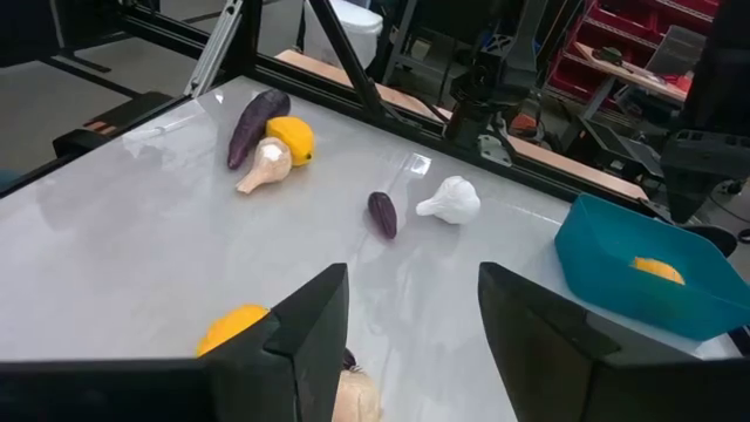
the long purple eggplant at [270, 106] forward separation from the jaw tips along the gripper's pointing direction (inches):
15.2
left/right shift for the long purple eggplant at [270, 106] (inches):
left 5.7
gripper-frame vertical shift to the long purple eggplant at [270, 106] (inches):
up 0.6
